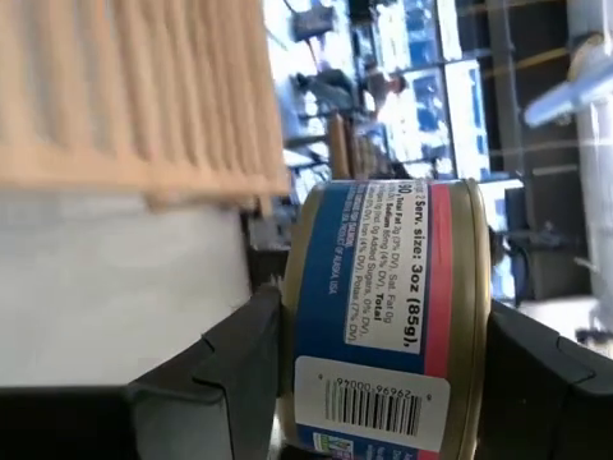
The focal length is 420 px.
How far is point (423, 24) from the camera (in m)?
4.036
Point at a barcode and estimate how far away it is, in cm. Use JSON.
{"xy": [379, 409], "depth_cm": 8.9}
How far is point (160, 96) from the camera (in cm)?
29.7
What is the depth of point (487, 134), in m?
4.083
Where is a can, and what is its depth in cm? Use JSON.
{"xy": [386, 288], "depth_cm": 8.9}
